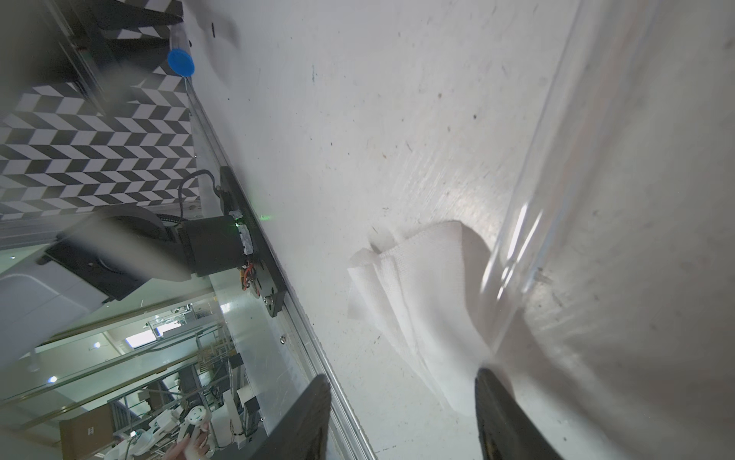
Prompt: Where along the depth axis is pixel x=453, y=408, counting from the camera in m?
Response: Somewhere near 0.124 m.

Prompt: Where along the depth axis is the tissue at x=422, y=287, counting from the camera in m?
Response: Somewhere near 0.119 m.

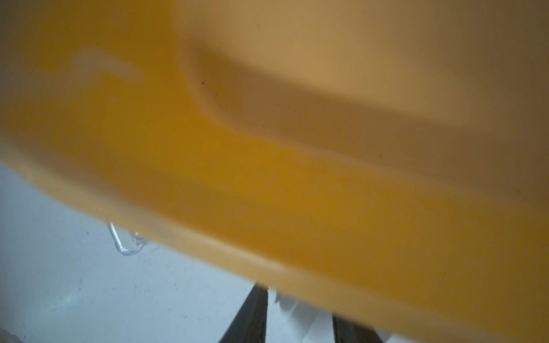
Prompt: Where along the depth axis is the white tissue at x=296, y=321, counting from the camera in m?
Response: Somewhere near 0.110 m.

Prompt: Where along the depth axis is pixel x=85, y=268, counting from the camera in m?
Response: Somewhere near 0.141 m.

